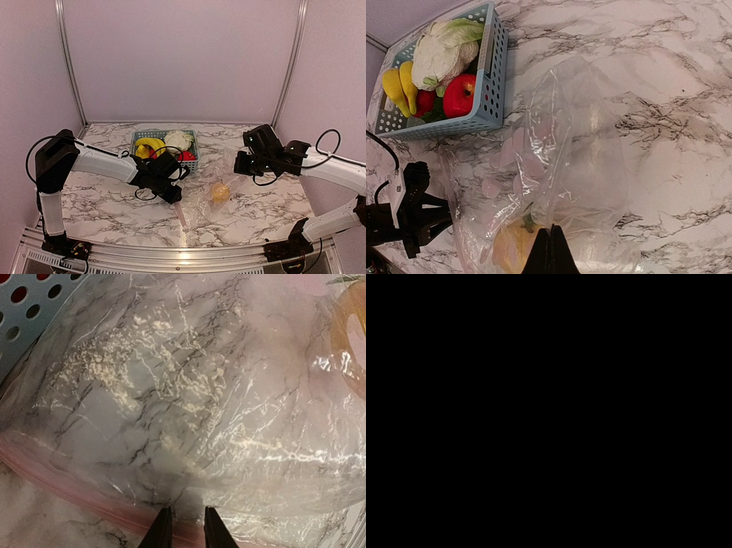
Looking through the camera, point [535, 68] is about 30.3 cm away.
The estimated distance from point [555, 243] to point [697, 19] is 39.6 cm.
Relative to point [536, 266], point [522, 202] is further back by 19.8 cm.
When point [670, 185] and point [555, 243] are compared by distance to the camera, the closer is point [555, 243].
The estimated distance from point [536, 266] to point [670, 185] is 21.5 cm.
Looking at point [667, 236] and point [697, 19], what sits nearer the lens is point [667, 236].
